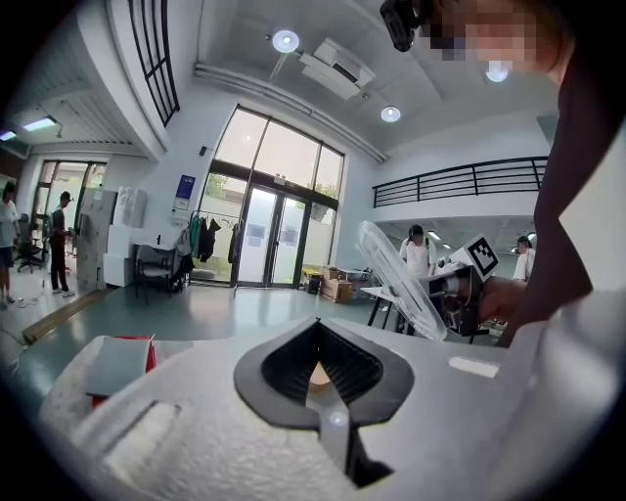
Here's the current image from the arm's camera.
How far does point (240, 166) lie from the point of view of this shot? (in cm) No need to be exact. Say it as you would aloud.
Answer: Two hundred ninety-two centimetres.
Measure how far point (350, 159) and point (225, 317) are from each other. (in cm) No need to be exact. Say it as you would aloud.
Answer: Five hundred fifteen centimetres.
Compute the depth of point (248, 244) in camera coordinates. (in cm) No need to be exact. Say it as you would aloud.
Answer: Three hundred twenty-three centimetres.
